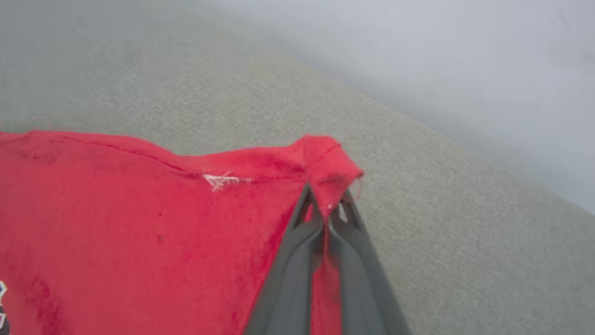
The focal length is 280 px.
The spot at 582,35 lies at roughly 0.289 meters from the camera.
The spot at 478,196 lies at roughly 0.275 meters from the camera.
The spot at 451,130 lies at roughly 0.493 meters from the camera.
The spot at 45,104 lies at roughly 0.314 meters from the camera.
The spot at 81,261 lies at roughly 0.204 meters from the camera.
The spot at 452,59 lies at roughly 0.404 meters from the camera.
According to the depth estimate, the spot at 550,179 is 0.438 meters from the camera.
